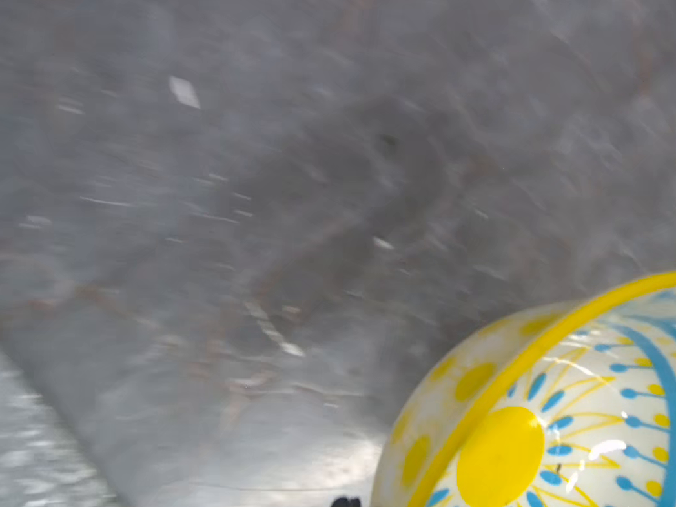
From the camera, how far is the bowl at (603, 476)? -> Depth: 0.119 metres.
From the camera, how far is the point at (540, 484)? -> Depth: 0.121 metres.
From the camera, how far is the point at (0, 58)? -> Depth: 0.150 metres.
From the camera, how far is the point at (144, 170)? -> Depth: 0.152 metres.
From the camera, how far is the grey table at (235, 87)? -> Depth: 0.151 metres.
